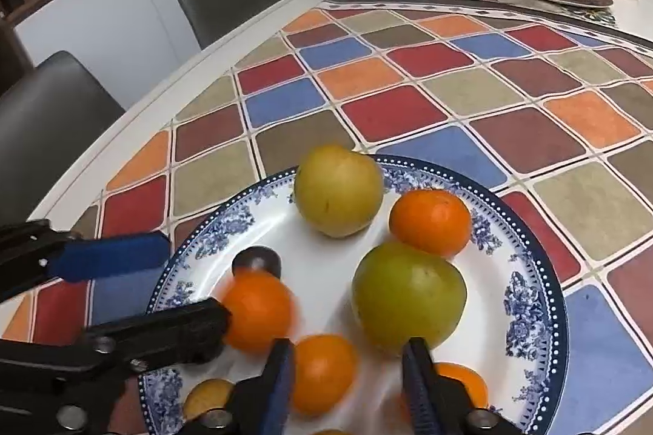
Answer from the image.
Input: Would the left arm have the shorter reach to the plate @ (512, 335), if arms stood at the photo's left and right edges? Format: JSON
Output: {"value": "no"}
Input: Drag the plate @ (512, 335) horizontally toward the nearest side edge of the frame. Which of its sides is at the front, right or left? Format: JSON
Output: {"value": "right"}
